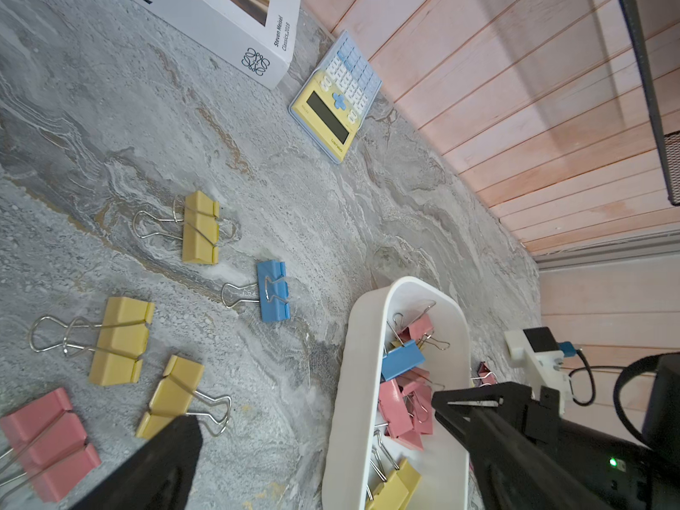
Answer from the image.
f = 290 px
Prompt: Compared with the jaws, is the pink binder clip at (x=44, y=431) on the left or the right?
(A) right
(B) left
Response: (B)

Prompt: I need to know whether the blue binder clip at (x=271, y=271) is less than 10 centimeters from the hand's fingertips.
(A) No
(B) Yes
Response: (A)

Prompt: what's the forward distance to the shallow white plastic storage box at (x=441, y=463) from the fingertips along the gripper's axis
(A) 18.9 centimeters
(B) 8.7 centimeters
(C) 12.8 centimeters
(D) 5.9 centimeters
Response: (C)

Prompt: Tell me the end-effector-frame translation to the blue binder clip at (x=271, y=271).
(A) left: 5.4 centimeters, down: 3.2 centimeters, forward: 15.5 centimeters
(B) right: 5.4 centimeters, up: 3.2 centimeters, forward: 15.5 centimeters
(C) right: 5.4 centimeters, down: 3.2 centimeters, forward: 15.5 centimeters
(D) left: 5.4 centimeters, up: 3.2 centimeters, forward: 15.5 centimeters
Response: (A)

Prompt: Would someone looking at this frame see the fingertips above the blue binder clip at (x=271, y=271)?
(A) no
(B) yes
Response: (A)

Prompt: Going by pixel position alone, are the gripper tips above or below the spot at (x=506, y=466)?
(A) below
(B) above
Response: (B)

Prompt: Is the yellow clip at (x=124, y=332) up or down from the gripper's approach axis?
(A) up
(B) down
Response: (B)

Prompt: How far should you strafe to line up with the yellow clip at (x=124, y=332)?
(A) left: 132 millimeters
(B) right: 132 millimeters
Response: (A)

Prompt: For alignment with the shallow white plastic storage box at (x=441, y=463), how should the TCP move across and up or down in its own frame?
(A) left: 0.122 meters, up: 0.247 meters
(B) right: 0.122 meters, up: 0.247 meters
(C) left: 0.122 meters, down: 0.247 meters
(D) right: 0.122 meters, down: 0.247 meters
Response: (D)

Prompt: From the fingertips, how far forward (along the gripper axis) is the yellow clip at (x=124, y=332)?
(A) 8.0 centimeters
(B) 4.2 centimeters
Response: (A)

